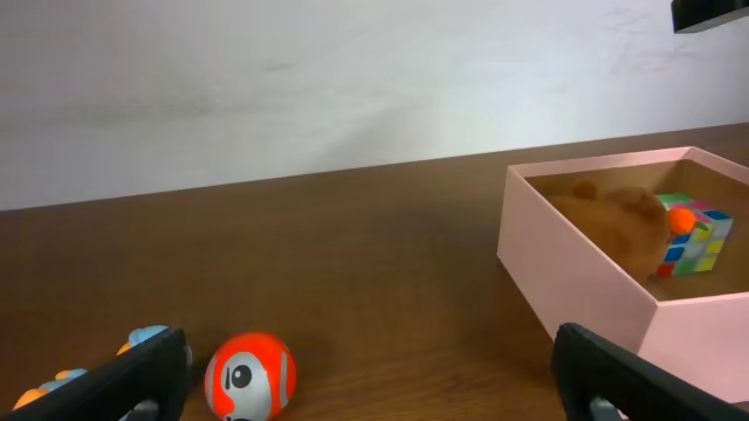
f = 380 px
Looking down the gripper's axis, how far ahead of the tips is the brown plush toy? about 19.8 centimetres
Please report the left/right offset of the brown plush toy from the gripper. right by 19.5 centimetres
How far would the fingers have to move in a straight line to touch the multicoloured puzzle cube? about 36.7 centimetres
